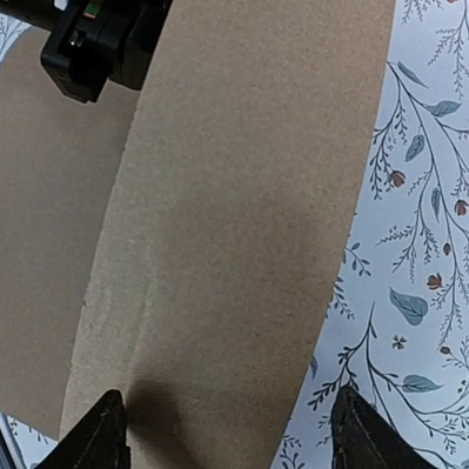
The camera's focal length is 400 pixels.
fingertip move to the cardboard near column 200, row 280 (cm; count right and up and forward as positive):
[-1, +3, +2]
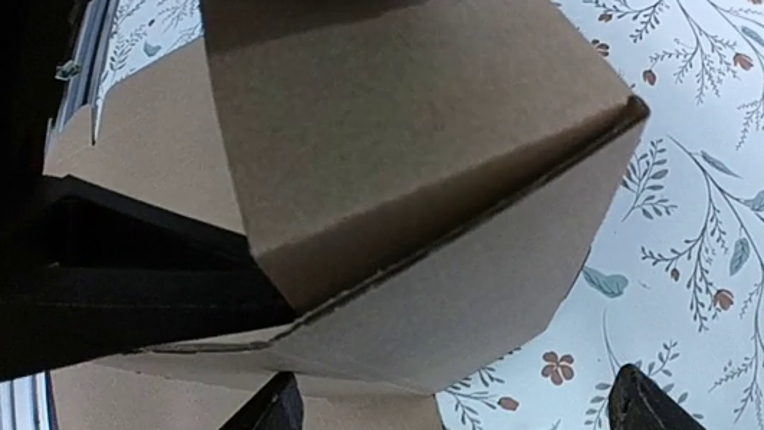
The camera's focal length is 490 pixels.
fingertip move to the box near column 410, row 133 (cm; count right and up and forward as positive):
[-1, +6, +0]
